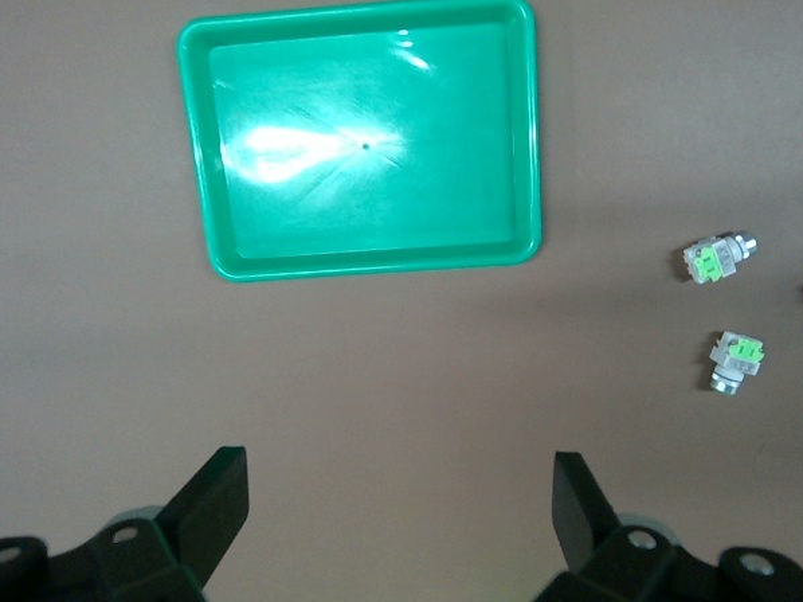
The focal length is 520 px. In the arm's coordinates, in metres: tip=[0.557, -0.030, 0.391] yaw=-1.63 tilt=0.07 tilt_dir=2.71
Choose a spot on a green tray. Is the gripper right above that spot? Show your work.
Green tray: at (365, 132)
Where the gripper would land: (433, 287)
Gap right in the picture ≈ -0.065 m
Gap up in the picture ≈ 0.160 m
Picture right, in the arm's axes = (cos(yaw), sin(yaw)) = (cos(-1.63), sin(-1.63)) = (-0.059, -0.998)
Picture up, in the arm's axes = (-sin(yaw), cos(yaw)) = (0.998, -0.059)
Move = gap right × picture right + gap up × picture up = -0.065 × (-0.059, -0.998) + 0.160 × (0.998, -0.059) = (0.164, 0.055) m
Target = tip + move = (0.557, -0.030) + (0.164, 0.055) = (0.721, 0.025) m
Length of the move = √(0.164² + 0.055²) = 0.173 m
Lined up (within 0.02 m)? 0.173 ≥ 0.02, so no
